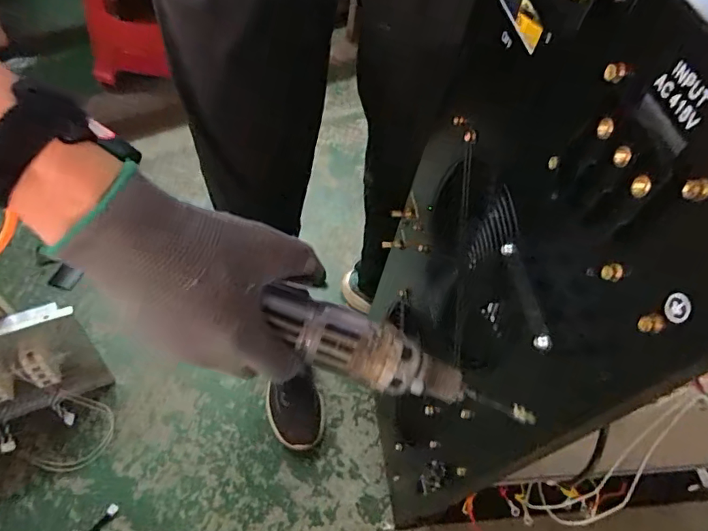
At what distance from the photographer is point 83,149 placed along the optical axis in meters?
0.22

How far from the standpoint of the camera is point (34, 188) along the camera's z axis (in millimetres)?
218

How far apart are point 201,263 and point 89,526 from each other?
2.600ft

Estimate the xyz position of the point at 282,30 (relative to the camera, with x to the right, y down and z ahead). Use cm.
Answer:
(-7.0, -22.6, 47.2)

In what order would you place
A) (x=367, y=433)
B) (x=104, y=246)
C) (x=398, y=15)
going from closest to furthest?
(x=104, y=246) → (x=398, y=15) → (x=367, y=433)

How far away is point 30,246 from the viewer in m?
1.10

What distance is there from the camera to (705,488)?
0.83m

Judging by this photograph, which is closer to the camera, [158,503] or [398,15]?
[398,15]

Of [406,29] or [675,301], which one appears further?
[406,29]

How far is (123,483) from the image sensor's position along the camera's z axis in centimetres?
82.7

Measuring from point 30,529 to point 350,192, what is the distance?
3.383ft

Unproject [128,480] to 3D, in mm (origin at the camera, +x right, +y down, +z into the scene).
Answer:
(-413, 393, 832)

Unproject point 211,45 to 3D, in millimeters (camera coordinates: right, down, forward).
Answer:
(-140, -214, 469)

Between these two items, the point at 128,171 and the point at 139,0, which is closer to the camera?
the point at 128,171

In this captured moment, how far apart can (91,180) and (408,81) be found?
0.41 meters

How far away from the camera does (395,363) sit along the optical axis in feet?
0.94

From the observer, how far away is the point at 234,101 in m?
0.50

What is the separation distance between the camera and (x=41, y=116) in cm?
21.6

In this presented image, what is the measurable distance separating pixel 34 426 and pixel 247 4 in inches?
34.17

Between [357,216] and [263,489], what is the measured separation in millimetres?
744

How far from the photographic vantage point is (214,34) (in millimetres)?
459

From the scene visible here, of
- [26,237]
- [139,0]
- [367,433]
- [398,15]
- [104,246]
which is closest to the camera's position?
[104,246]

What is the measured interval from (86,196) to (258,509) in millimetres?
776
